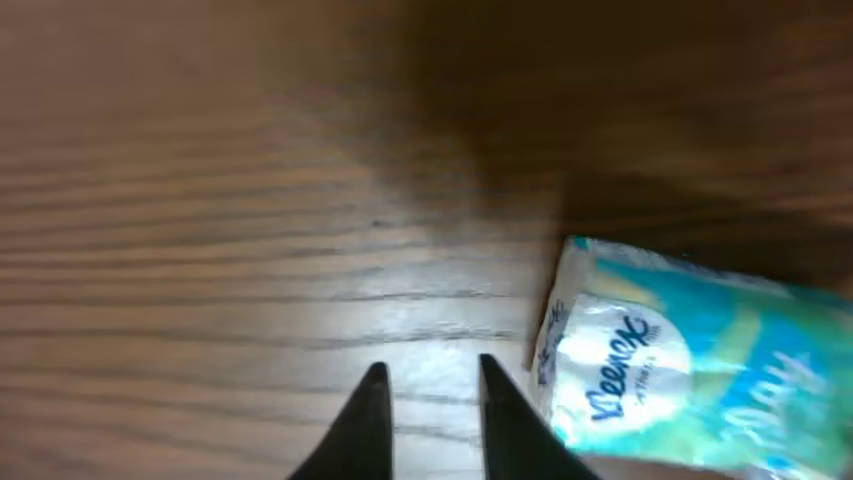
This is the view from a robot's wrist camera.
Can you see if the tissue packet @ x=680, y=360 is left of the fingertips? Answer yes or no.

No

